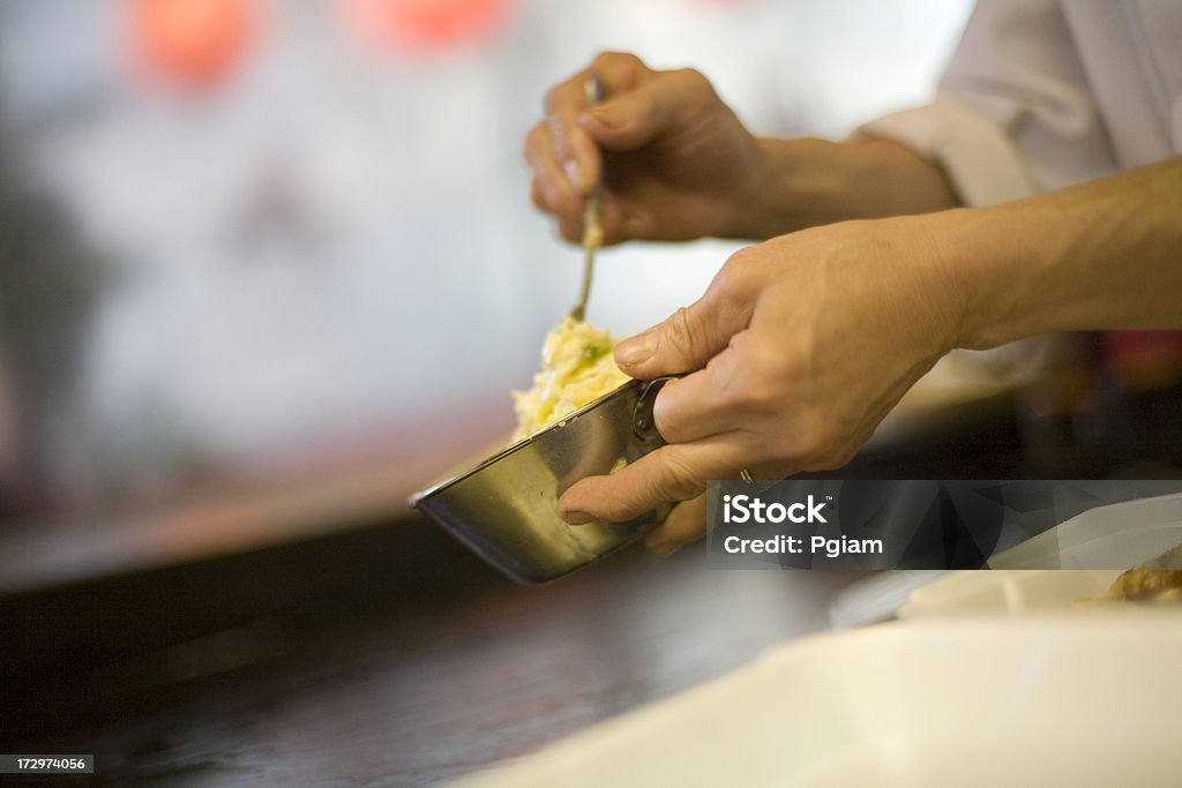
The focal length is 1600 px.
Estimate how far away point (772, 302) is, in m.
0.501
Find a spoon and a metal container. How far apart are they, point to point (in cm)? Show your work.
Spoon: pixel (590, 210), depth ≈ 64.2 cm
Metal container: pixel (538, 482), depth ≈ 50.7 cm
Difference across the image ≈ 10.3 cm
Depth difference = 64.2 - 50.7 = 13.5 cm
Distance = √(difference across the image² + depth difference²) = √(10.3² + 13.5²) = 17.0 cm
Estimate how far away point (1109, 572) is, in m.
0.578
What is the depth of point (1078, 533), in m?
0.584
